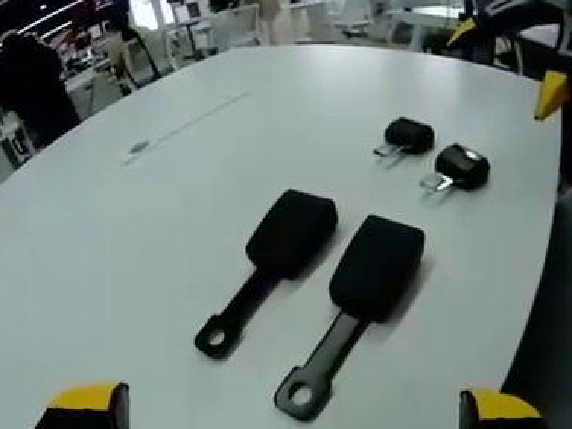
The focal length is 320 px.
Input: Checking: how far is the point at (x=508, y=105) from my camera right now?
Output: 0.438 metres
Input: Looking at this photo, what's the depth of the point at (x=513, y=143)?
Output: 0.349 metres
Input: Depth of the point at (x=306, y=206) from the viewer?
Output: 0.270 metres
Input: If I'm looking through this camera, how far away is the point at (x=429, y=197)?
Output: 0.296 metres
Input: Depth check: is the point at (x=298, y=274) in front of the point at (x=206, y=346) from the camera's point of view? Return a boolean.
Output: false
Input: If I'm looking through this camera, how far away is the point at (x=492, y=283)?
Output: 0.211 metres
